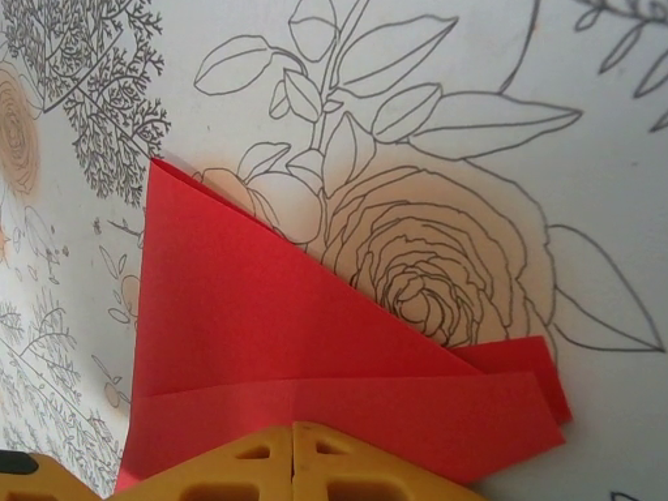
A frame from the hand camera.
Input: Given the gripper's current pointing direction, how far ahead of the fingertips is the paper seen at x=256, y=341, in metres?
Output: Around 0.010 metres.
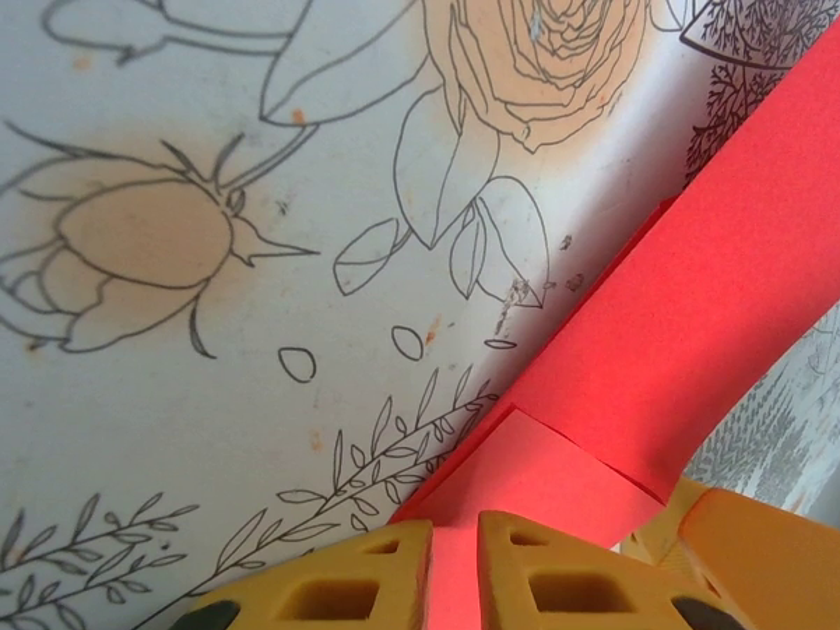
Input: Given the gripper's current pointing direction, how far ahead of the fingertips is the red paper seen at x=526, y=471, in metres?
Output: Around 0.012 metres.
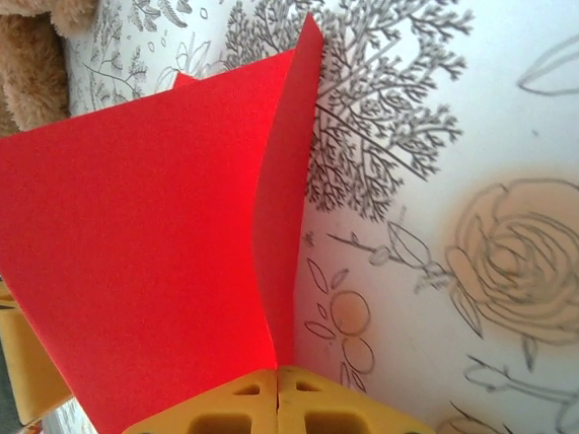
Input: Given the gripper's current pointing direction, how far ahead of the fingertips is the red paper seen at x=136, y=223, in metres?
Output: Around 0.021 metres.
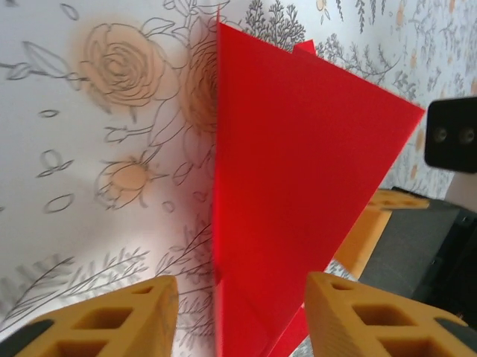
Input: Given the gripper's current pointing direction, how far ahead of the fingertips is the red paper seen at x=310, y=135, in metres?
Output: Around 0.023 metres.
